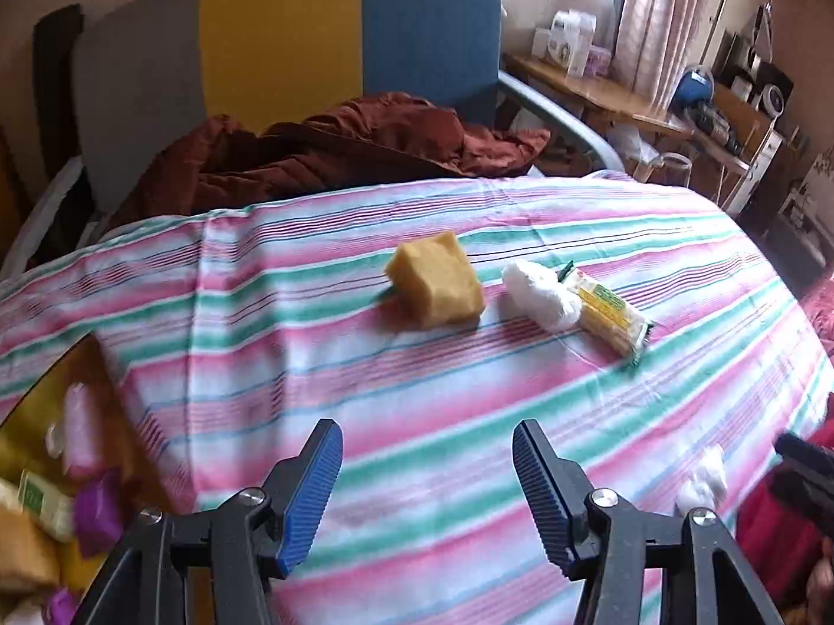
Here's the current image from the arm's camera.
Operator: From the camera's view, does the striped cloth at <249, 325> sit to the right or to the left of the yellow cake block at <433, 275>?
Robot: Left.
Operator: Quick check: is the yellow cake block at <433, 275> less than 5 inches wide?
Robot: Yes.
